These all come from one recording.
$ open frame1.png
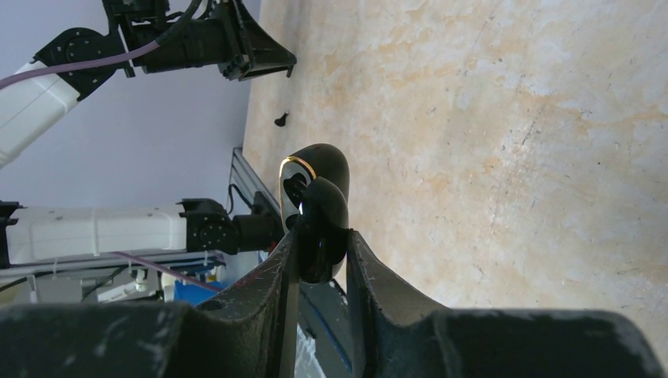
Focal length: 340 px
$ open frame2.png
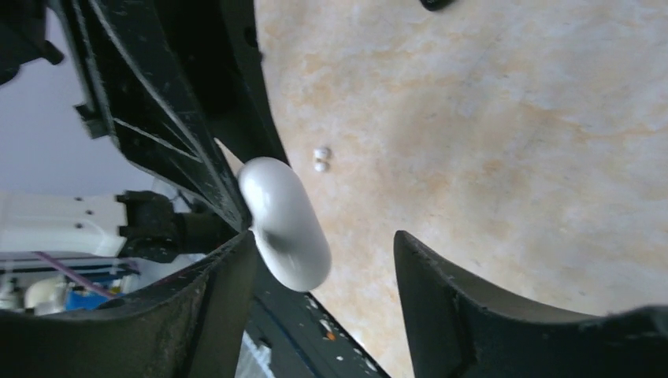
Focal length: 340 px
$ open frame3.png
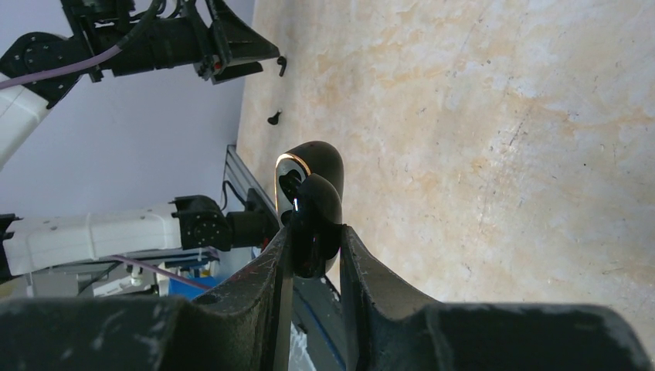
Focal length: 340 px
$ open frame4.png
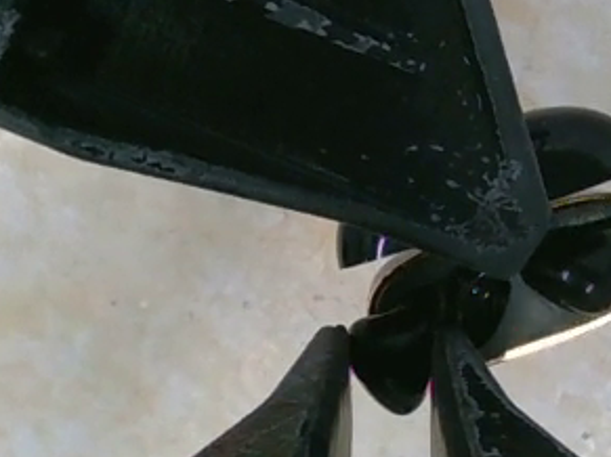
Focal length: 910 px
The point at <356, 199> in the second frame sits 0.359 meters from the camera.
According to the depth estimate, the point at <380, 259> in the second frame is 0.332 meters from the camera.
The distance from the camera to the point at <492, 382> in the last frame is 0.113 meters.
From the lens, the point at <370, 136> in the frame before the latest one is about 0.347 meters away.
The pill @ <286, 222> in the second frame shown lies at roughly 0.144 meters from the camera.
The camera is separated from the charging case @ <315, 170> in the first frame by 0.143 meters.
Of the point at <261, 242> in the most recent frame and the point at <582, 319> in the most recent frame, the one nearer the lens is the point at <582, 319> in the most recent frame.
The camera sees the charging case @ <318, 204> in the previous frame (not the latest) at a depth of 0.132 meters.
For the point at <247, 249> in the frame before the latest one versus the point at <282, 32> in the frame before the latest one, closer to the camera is the point at <282, 32> in the frame before the latest one.
